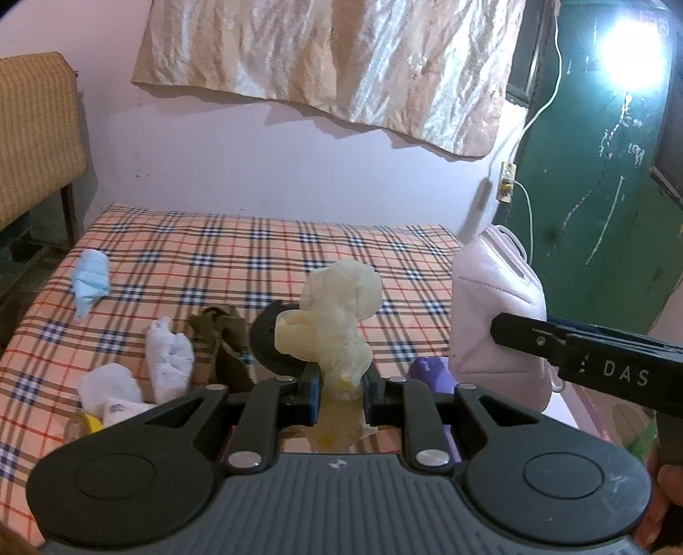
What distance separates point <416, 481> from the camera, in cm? 5.3 cm
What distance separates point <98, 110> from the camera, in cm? 72.0 cm
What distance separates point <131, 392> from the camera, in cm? 25.2 cm
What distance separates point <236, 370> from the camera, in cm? 30.0 cm
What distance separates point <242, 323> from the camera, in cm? 34.7 cm
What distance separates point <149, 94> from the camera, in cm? 74.9 cm
